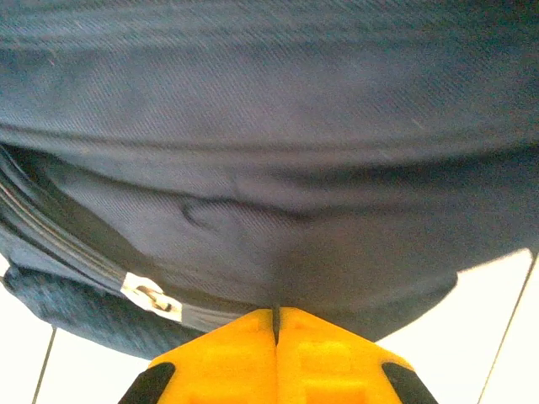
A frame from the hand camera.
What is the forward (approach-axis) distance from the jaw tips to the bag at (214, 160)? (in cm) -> Looks like 1.6 cm.
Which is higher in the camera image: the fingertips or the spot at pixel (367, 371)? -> In the camera image, the fingertips appear higher than the spot at pixel (367, 371).
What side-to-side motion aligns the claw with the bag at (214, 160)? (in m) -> Roughly 0.017 m to the left.
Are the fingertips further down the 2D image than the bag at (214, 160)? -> Yes.
